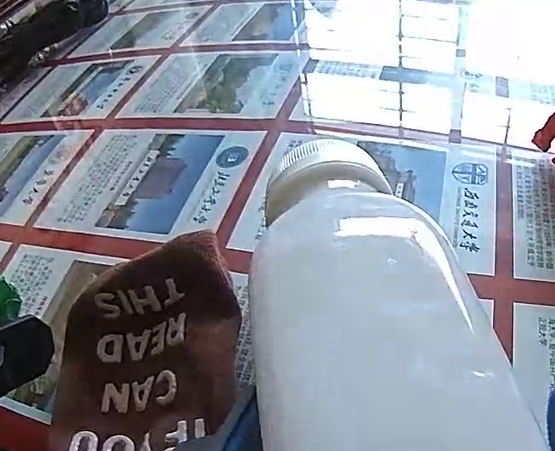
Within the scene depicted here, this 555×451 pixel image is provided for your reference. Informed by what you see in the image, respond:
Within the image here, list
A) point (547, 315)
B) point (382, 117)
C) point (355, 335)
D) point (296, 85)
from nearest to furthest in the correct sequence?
point (355, 335) < point (547, 315) < point (382, 117) < point (296, 85)

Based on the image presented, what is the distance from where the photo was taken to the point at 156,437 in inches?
5.23

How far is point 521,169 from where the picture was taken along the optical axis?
0.647 ft

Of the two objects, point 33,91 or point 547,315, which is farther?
point 33,91

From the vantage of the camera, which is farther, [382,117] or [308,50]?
[308,50]

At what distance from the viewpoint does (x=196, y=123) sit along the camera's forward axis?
26.1 cm

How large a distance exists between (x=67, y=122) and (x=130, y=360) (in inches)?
7.54

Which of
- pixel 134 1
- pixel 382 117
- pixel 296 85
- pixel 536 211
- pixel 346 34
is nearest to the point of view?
pixel 536 211

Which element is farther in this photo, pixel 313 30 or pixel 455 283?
pixel 313 30

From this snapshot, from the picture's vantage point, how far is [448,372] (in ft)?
0.271

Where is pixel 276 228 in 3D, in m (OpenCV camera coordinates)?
(0.000, 0.001, 0.126)

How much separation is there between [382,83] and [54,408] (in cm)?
21.2

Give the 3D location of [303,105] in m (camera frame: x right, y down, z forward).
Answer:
(0.012, -0.059, 0.255)

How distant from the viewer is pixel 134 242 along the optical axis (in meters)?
0.207

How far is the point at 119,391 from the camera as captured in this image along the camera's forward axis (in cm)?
14.6

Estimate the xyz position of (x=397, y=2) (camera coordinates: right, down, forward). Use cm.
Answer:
(7.7, -15.9, 33.7)

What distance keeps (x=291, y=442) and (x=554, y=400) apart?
0.192 ft

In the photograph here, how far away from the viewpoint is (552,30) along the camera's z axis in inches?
11.27

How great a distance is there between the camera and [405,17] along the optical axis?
0.316 metres

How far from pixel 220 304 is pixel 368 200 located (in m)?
0.054

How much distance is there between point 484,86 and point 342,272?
7.31 inches

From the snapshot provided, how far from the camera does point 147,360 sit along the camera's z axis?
150 millimetres

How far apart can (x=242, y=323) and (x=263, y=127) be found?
11.3 centimetres
